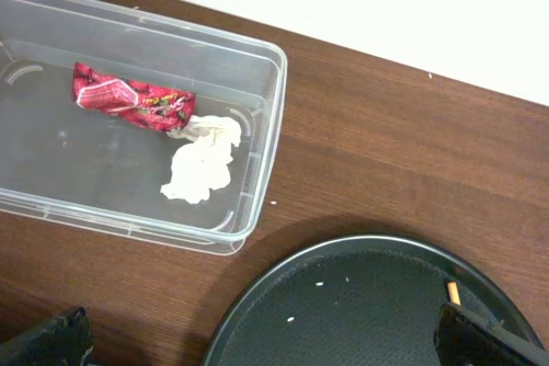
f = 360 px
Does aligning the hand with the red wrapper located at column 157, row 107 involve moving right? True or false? False.
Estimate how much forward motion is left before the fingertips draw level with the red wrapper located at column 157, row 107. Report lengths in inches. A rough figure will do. 12 inches.
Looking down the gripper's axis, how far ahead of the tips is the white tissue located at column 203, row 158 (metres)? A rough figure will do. 0.27 metres.
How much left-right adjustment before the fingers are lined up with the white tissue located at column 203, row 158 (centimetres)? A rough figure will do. 6 centimetres left.
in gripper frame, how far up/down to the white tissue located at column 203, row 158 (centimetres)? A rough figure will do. 5 centimetres down.
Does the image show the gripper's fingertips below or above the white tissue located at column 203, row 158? Below.
